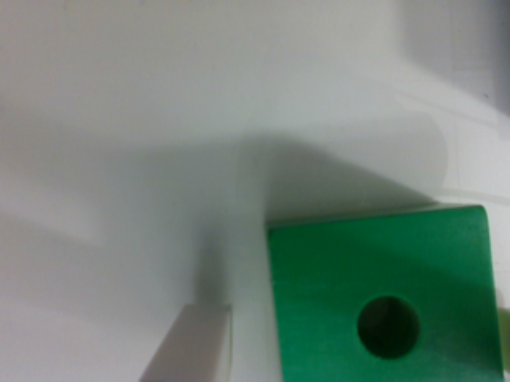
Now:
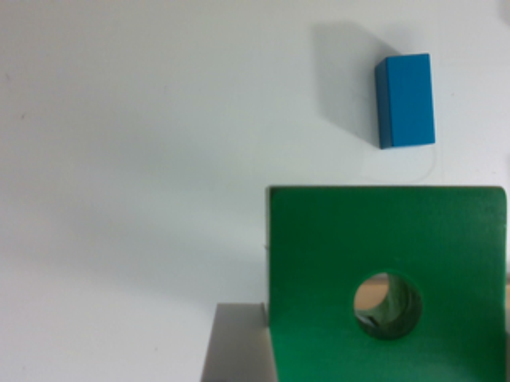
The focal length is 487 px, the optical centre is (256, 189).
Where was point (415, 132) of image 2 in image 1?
out of view
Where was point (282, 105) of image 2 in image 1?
[323, 35]
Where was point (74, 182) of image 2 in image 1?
out of view
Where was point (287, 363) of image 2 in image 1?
out of view
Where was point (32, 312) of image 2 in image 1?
out of view
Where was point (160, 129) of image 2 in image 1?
[50, 89]
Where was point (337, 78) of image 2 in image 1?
out of view
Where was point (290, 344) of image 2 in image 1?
moved
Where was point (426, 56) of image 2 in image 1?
out of view
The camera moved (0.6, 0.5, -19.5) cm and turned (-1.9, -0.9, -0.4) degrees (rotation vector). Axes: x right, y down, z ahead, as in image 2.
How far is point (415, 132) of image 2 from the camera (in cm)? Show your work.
Same point in image 1: out of view, so can't triangulate
Estimated depth ≈ 32.7 cm
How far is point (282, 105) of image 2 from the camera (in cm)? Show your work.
Same point in image 1: (323, 35)
Lens distortion: small
With the camera's turn undone = (323, 35) rotated by (1.9, 0.9, 0.4) degrees = (333, 17)
Disparity in y = 17 - 105 = -88 px
Pixels from centre = 17 - 189 = -172 px
Depth = (focal length · move down - pixels from centre · move ahead) / disparity = (487 · 0.5 - (-172) · (-19.5)) / (-88) = (243.5 - 3354) / (-88) = -3110.5 / (-88) = 35.3 cm
